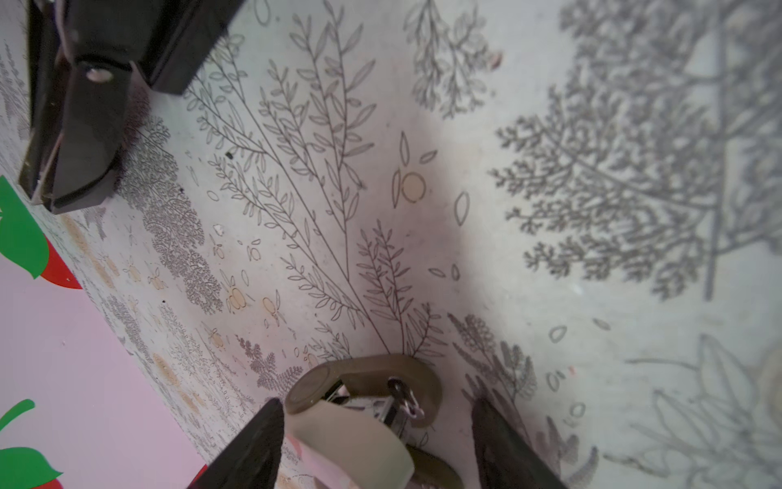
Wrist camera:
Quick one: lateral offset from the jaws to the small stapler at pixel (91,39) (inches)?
left 3.1
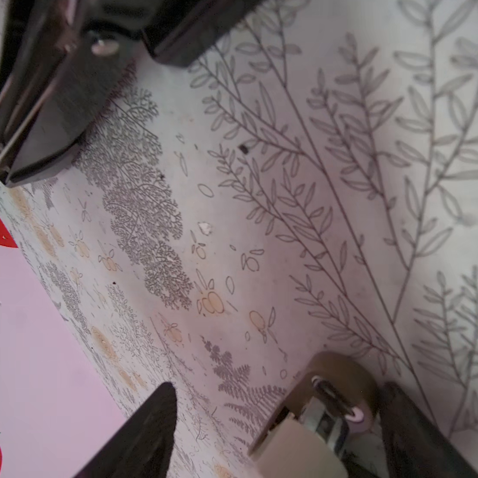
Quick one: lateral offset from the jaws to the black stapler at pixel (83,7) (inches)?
left 1.6
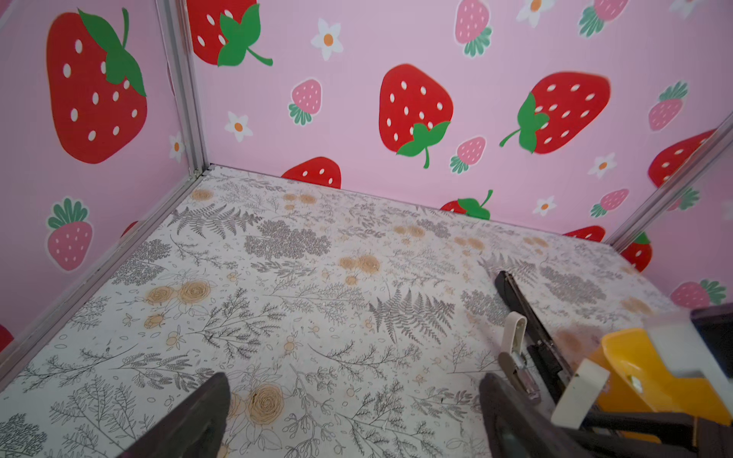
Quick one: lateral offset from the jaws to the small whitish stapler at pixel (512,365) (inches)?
right 8.8
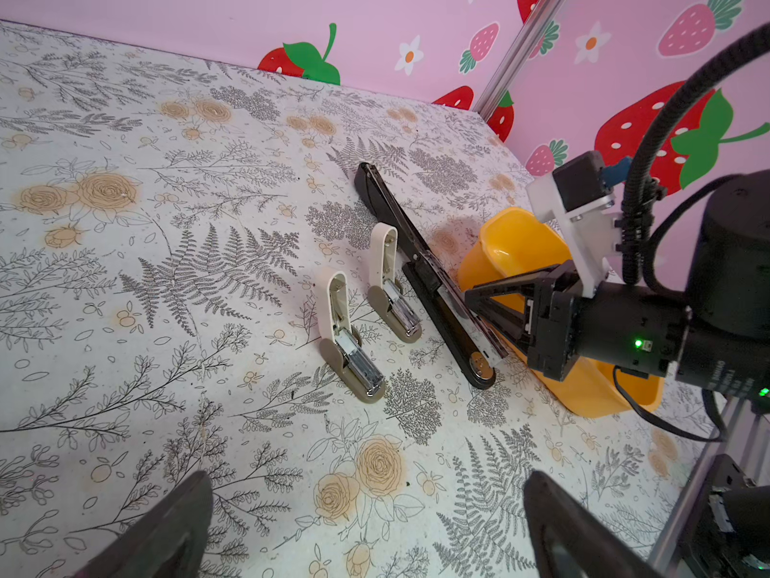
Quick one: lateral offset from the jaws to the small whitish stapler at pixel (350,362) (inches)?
left 0.6
